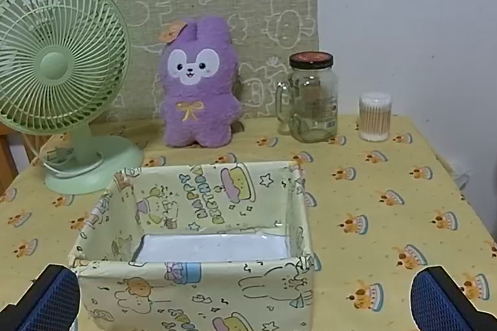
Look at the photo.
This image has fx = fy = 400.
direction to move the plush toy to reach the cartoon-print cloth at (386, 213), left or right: right
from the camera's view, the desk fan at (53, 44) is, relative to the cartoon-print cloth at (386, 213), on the left.
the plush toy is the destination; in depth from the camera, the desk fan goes farther
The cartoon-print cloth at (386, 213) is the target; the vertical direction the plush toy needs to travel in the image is down.
